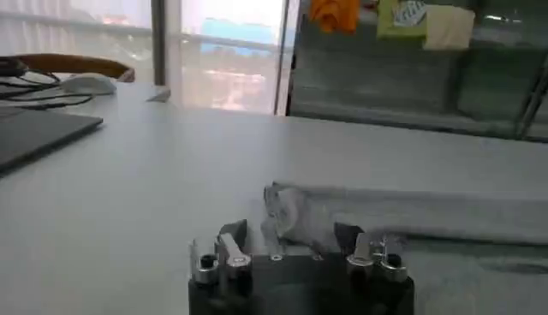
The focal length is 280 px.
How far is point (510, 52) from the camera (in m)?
1.195
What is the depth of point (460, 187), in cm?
36.1
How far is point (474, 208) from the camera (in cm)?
28.8
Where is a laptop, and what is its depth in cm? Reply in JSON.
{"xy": [35, 130], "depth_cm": 33.5}
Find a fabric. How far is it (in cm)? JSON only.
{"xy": [336, 23], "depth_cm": 104.1}
